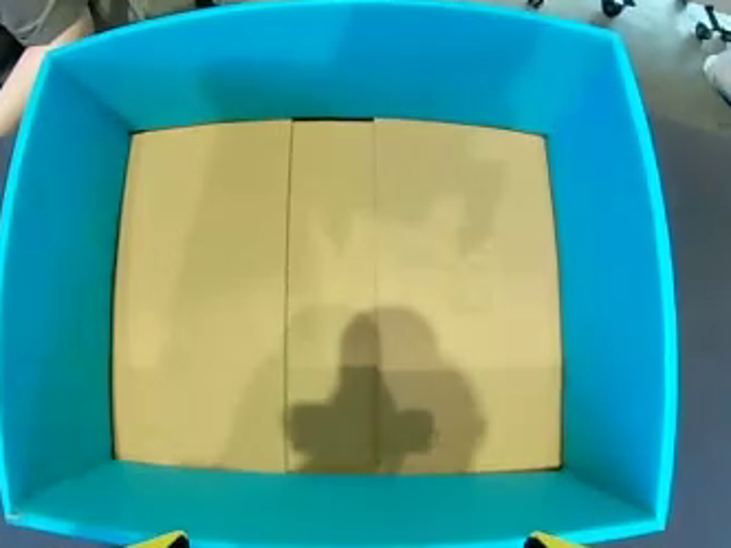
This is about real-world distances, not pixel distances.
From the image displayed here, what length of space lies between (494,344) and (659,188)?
0.556ft

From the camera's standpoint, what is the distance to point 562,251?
1.123 feet

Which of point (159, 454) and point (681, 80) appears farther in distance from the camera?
point (681, 80)

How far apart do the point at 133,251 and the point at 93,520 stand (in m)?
0.218

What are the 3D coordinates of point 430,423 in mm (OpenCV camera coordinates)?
(48, 107, 323)

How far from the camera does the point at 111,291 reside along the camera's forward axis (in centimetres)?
33.5

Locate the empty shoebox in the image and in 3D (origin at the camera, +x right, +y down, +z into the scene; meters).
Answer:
(58, 311), at (-0.203, 0.015, 0.261)

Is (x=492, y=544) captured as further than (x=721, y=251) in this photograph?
No

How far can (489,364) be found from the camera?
1.091 ft

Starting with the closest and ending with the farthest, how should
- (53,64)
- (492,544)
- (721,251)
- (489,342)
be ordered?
(492,544) < (53,64) < (489,342) < (721,251)

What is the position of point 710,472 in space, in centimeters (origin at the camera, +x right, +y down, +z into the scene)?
(33.1, 16.8, 32.3)

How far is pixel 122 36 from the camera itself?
24.2 cm

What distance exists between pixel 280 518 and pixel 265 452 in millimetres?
102

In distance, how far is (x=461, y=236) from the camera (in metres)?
0.351

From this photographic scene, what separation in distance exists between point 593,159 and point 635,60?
1.460 m

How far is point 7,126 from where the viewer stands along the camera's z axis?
26.87 inches

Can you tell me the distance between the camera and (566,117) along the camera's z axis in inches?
12.87

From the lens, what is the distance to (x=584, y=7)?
135.6 centimetres
